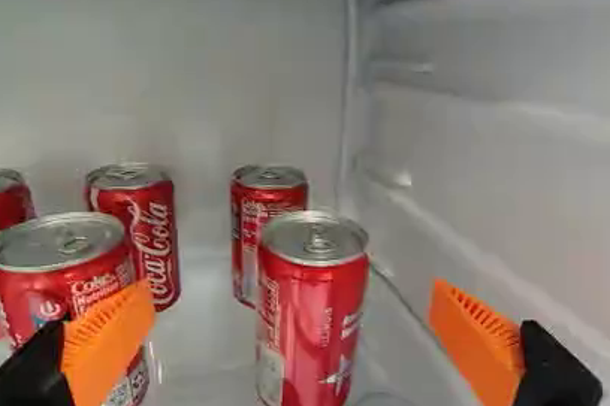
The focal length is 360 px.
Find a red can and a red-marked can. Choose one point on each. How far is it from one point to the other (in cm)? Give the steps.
Red can: pixel (314, 263), depth: about 15.8 cm
Red-marked can: pixel (62, 263), depth: about 14.3 cm
Difference in the image plane: about 10.3 cm
Depth difference = 15.8 - 14.3 = 1.5 cm
Straight-line distance = sqrt(difference in the image plane^2 + depth difference^2) = sqrt(10.3^2 + 1.5^2) = 10.4 cm
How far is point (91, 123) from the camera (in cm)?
29.5
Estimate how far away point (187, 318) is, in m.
0.359
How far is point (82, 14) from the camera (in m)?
0.268
